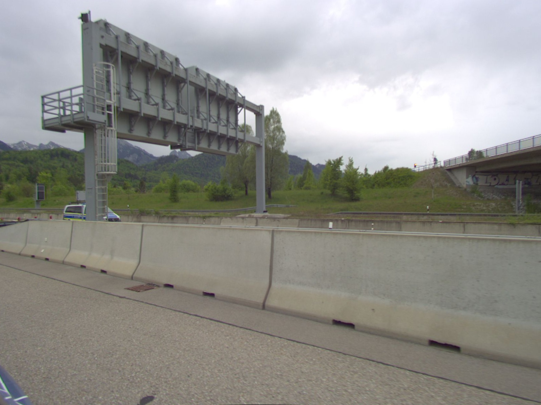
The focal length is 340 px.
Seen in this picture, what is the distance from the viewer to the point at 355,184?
173ft

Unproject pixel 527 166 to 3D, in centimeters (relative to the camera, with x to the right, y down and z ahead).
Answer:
(3803, -523, 5111)

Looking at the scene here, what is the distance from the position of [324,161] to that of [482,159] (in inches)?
1054

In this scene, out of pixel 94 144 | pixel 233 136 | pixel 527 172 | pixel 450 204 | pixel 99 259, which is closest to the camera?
pixel 99 259

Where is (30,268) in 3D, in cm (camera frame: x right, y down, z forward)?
(-623, 167, 858)

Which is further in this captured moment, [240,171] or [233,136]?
[240,171]

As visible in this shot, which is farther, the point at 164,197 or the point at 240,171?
the point at 164,197

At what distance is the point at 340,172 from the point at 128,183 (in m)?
43.7

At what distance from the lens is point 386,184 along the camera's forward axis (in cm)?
6264

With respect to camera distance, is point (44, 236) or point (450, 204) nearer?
point (44, 236)

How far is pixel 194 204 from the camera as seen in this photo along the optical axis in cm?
6083

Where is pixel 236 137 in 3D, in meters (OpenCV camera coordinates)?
(-2.37, -4.45, 23.60)

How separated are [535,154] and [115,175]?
4696cm

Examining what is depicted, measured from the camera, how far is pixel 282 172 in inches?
2124

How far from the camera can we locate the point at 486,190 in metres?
54.1

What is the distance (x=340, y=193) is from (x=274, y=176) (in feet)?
43.7

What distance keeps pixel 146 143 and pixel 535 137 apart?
42.0m

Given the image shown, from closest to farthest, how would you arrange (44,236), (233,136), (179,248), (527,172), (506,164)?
(179,248), (44,236), (233,136), (506,164), (527,172)

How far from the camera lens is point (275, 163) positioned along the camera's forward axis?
190 feet

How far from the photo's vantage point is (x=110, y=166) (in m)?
13.4

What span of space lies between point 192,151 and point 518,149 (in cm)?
4087

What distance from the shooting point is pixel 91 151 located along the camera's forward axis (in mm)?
13696

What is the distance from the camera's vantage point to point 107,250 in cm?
794
